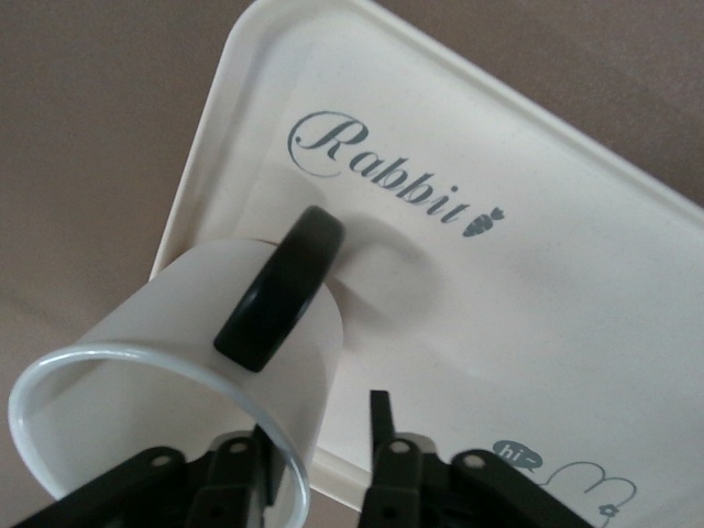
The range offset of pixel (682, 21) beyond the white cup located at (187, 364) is 2.7 cm.
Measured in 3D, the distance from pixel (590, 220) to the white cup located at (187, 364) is 14.8 cm.
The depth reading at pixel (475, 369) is 19.9 cm.
